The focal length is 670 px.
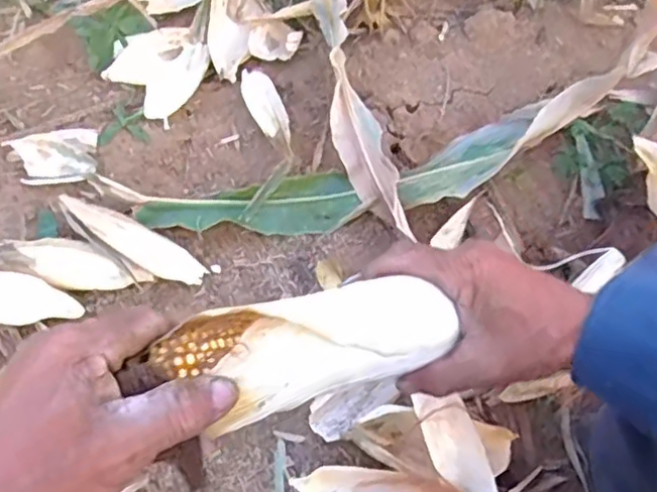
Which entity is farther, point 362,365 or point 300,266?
point 300,266

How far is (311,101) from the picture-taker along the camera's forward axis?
41.09 inches

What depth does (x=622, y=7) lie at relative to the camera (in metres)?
1.150

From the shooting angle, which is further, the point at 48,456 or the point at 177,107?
the point at 177,107

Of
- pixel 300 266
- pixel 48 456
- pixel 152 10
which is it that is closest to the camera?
pixel 48 456

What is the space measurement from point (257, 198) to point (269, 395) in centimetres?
60.7

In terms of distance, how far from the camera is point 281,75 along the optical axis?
3.583 feet

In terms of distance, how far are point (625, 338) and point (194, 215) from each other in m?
0.660

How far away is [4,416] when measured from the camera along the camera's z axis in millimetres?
284

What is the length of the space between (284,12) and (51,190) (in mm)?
490

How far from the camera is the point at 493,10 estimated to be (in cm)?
111.9

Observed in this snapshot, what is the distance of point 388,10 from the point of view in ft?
3.692

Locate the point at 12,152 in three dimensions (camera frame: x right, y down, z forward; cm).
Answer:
(-48.0, -14.2, 98.9)

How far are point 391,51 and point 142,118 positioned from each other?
0.415m

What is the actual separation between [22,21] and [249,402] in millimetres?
1104

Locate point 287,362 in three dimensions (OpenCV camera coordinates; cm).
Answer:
(-2.1, 6.0, 34.4)

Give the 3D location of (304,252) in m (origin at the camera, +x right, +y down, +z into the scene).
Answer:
(-0.034, 0.009, 0.933)

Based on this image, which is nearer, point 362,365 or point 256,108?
point 362,365

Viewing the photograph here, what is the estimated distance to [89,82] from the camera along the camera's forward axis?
3.619ft

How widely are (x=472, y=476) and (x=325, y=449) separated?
0.176 metres

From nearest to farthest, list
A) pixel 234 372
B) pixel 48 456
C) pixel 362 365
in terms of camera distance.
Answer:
pixel 48 456 → pixel 234 372 → pixel 362 365

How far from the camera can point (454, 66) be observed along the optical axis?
1073mm

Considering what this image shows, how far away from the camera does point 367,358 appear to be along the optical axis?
37.2 centimetres
